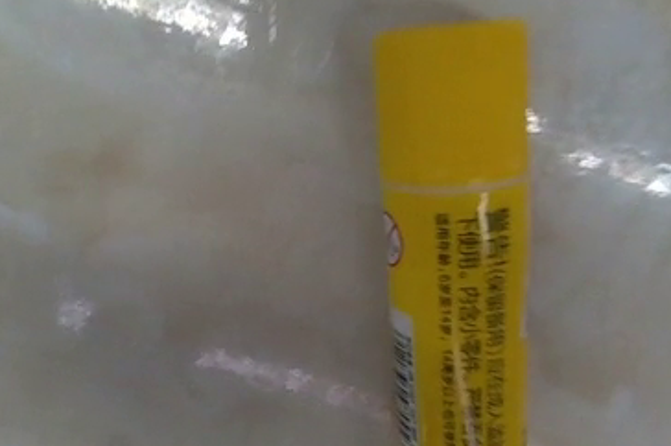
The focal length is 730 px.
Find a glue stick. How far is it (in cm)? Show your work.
Pixel: (454, 288)
Endpoints: (389, 289), (526, 286)
Apparent span = √((526 - 389)² + (289 - 286)²) = 137 px
Physical span ≈ 2.4 cm
Depth = focal length × physical span / apparent span = 730 × 2.4 / 137 = 12.8 cm
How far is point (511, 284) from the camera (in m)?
0.124
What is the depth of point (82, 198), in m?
0.143
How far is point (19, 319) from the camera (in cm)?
15.2
